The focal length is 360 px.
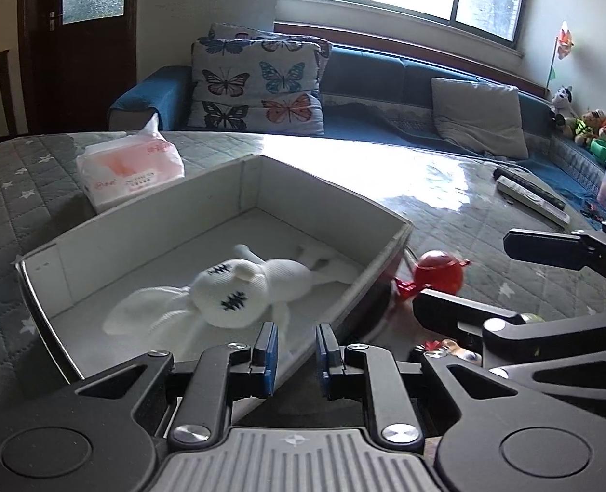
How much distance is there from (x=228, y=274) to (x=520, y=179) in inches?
23.76

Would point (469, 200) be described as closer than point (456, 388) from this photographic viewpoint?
No

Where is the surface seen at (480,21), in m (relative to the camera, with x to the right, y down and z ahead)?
(1.472, -1.848, 2.260)

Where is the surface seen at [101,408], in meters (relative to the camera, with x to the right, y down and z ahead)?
(-0.043, 0.035, 0.062)

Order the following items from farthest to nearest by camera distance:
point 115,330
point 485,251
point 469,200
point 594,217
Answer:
point 594,217
point 469,200
point 485,251
point 115,330

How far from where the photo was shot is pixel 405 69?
173.2 cm

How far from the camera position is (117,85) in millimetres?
1849

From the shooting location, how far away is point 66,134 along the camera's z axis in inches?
21.72

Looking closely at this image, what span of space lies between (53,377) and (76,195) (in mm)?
271

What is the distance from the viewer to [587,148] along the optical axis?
164.4 cm

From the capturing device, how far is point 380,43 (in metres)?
2.012

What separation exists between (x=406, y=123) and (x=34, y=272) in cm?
191.5

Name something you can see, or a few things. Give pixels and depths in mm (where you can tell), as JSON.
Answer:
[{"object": "pink tissue pack", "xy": [129, 166], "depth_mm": 365}, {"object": "open grey cardboard box", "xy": [150, 214], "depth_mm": 293}, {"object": "white plush rabbit", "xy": [236, 291], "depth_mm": 246}, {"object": "red plastic toy", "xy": [439, 274], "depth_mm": 300}, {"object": "blue sofa", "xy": [391, 74], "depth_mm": 1742}, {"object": "small multicoloured toy", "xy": [448, 347]}]

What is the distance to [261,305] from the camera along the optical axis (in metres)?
0.259

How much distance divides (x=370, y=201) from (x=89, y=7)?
98.00 inches

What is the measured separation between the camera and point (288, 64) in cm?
147.8

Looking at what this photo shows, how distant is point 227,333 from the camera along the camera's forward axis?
259mm

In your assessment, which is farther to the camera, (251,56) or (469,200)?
(251,56)
